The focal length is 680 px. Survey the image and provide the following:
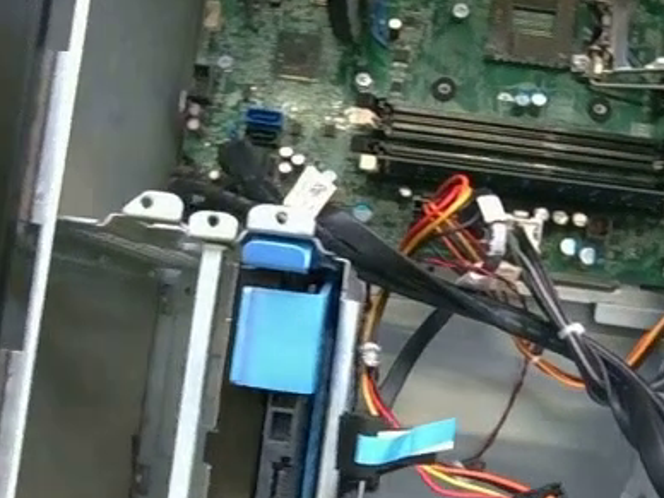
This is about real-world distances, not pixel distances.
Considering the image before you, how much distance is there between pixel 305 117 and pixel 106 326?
0.132 m

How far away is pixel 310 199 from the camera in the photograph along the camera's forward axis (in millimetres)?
253

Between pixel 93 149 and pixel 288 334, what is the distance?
3.80 inches

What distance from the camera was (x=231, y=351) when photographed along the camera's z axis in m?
0.183

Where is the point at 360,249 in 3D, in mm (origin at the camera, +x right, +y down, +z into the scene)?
(11, 0, 251)

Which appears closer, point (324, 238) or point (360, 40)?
point (324, 238)

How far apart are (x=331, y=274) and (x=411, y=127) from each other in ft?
0.480

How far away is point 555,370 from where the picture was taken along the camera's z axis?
1.008ft

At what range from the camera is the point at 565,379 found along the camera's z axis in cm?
30.3

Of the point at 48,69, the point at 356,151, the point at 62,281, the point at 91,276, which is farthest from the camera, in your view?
the point at 356,151

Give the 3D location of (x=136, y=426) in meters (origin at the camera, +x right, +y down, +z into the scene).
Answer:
(-0.092, 0.084, 0.322)

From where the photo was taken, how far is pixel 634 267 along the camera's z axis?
31.0 centimetres

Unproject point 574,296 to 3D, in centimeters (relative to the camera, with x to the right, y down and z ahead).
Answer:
(11.7, 2.3, 31.9)

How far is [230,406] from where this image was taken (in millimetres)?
182

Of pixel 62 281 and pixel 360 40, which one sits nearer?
pixel 62 281

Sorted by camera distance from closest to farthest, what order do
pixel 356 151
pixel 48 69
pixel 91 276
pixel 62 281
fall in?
pixel 48 69 < pixel 62 281 < pixel 91 276 < pixel 356 151

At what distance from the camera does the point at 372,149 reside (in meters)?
0.312

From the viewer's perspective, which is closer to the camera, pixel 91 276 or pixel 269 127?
pixel 91 276

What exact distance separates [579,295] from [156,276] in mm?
202

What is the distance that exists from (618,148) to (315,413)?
0.209 m

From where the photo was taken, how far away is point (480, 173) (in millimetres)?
296

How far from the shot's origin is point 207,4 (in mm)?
342

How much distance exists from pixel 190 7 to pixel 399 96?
0.103 m
